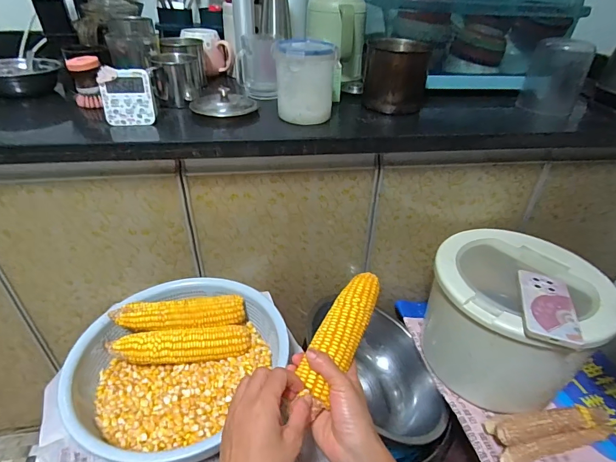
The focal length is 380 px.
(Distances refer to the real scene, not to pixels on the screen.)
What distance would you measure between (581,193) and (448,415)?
52.5 centimetres

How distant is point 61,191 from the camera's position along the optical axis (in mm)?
615

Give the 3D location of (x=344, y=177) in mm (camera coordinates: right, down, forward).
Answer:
(66, -97, 676)

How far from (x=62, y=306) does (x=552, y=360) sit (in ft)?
2.86

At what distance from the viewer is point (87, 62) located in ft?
2.09

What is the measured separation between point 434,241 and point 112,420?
25.26 inches

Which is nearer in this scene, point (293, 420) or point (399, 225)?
point (293, 420)

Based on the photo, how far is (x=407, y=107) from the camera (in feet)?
2.21

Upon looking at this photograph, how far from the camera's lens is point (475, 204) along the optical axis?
746 mm

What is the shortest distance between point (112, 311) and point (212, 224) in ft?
0.70

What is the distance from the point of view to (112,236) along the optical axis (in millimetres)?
677

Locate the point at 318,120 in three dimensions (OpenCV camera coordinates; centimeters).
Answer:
(1.8, -19.0, 64.8)

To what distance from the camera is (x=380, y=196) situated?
70.6 cm

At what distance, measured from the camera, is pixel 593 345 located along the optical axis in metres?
0.50

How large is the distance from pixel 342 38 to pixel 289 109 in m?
0.24

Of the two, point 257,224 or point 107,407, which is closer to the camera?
point 107,407

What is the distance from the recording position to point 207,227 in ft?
2.28

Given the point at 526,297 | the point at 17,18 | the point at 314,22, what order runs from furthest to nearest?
the point at 17,18 → the point at 314,22 → the point at 526,297

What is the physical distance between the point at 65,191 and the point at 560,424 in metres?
0.88

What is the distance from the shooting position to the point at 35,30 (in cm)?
87.1

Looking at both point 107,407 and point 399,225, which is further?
point 399,225

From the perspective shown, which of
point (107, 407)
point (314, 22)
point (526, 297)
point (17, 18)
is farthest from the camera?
point (17, 18)

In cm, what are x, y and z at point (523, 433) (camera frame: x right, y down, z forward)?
(33.8, 31.8, 57.9)
